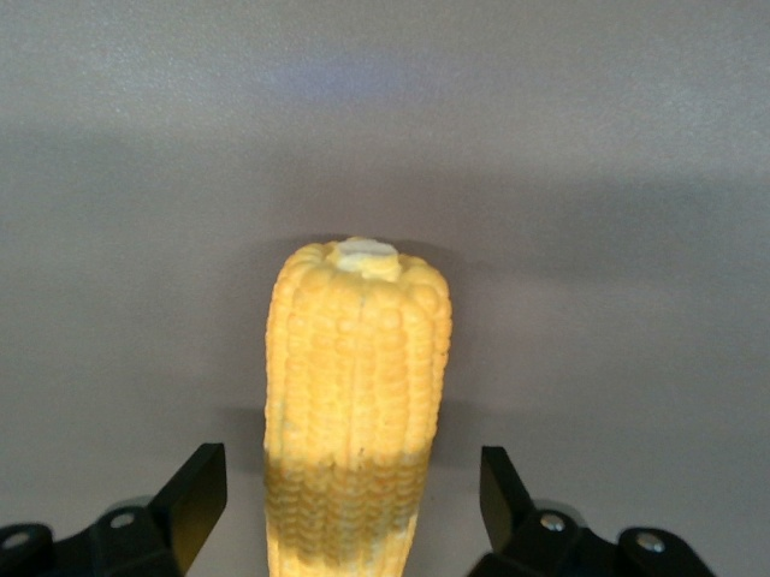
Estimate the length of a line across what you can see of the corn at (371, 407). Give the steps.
Actual size ≈ 4.7 cm
Endpoints: (266, 405), (438, 409)
Apparent size = √((438 − 266)² + (409 − 405)²) = 172 px
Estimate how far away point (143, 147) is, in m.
0.141
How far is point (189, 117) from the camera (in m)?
0.138
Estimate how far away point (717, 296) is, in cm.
14.8
